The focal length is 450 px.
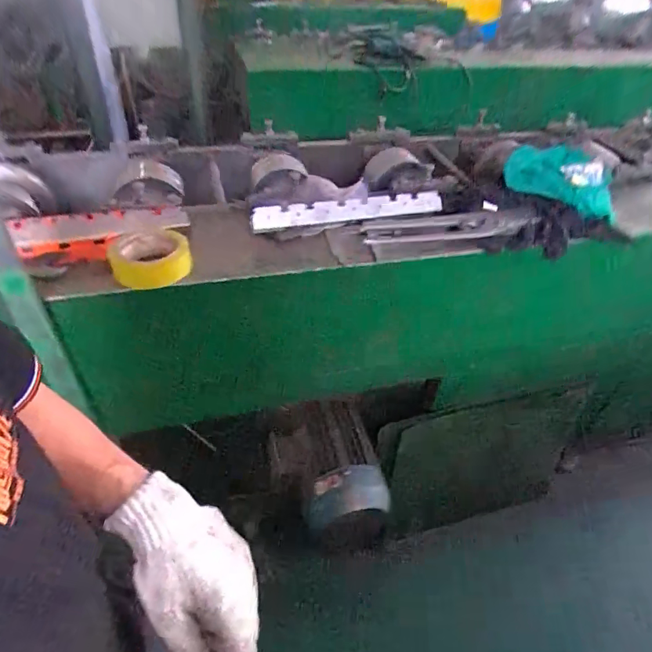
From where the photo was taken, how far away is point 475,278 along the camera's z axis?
82.4 cm

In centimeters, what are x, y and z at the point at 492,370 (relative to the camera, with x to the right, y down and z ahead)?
(39.1, 10.4, 105.2)

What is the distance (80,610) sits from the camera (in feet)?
0.92

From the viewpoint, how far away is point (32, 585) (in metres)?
0.24

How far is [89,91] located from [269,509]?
1378 millimetres

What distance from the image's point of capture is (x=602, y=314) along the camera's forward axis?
1009 mm

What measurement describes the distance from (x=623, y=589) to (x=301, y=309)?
1.65 meters

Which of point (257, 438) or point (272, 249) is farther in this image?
point (257, 438)

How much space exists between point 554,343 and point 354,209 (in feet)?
1.98

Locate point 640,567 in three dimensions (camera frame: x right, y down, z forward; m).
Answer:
(1.106, 0.849, 1.580)

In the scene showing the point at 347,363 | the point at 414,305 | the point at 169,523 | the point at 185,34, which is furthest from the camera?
the point at 185,34

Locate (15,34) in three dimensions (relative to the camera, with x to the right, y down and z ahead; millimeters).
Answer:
(-1006, -944, 1453)

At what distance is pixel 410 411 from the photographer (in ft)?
3.63

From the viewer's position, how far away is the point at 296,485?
1028mm

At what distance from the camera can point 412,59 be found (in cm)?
202.1

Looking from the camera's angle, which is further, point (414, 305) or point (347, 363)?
point (347, 363)

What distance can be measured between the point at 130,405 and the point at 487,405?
82.4cm

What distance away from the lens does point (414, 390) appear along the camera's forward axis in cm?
105.5

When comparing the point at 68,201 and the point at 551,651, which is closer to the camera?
the point at 68,201

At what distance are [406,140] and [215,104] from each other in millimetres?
735

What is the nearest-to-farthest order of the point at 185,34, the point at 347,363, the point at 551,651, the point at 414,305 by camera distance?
the point at 414,305
the point at 347,363
the point at 185,34
the point at 551,651

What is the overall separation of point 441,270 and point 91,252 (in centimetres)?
56.3

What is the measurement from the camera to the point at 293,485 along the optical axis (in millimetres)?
1028
